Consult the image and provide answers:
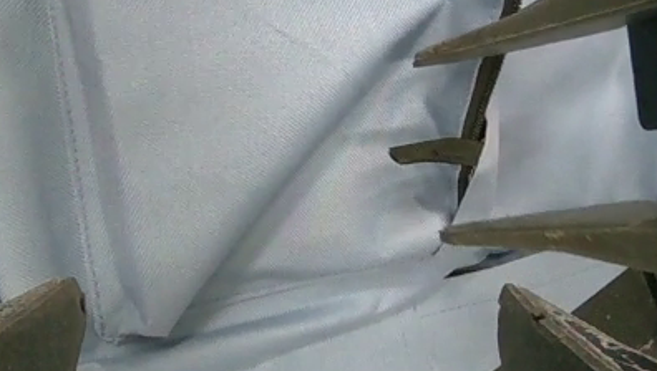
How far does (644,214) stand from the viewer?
216 millimetres

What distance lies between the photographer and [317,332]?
0.30m

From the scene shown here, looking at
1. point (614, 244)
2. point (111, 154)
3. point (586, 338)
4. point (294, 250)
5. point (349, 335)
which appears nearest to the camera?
point (586, 338)

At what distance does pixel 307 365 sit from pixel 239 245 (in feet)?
0.23

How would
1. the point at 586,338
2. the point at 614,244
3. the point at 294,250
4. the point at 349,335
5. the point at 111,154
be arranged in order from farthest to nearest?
the point at 349,335 > the point at 294,250 > the point at 111,154 > the point at 614,244 > the point at 586,338

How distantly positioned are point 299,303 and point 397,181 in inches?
2.59

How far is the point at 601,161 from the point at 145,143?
25.5cm

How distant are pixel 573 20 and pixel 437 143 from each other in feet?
0.22

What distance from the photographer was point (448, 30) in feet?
0.90

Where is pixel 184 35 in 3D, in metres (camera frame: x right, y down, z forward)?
(-0.047, -0.049, 0.236)

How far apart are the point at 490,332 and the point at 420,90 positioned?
141mm

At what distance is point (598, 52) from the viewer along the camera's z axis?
0.39 metres

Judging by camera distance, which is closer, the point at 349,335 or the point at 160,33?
the point at 160,33

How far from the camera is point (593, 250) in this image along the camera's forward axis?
21.2 centimetres

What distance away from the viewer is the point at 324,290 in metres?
0.31

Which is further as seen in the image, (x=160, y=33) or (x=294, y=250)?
(x=294, y=250)

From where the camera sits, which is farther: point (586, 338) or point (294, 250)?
point (294, 250)

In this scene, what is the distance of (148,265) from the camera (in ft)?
0.78

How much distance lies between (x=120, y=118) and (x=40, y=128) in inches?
1.11

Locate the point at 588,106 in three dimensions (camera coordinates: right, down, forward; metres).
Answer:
(0.137, -0.041, 0.381)

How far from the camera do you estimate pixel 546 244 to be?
0.22m

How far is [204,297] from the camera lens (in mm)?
274

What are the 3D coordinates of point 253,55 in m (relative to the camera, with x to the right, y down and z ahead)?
(-0.026, -0.044, 0.245)
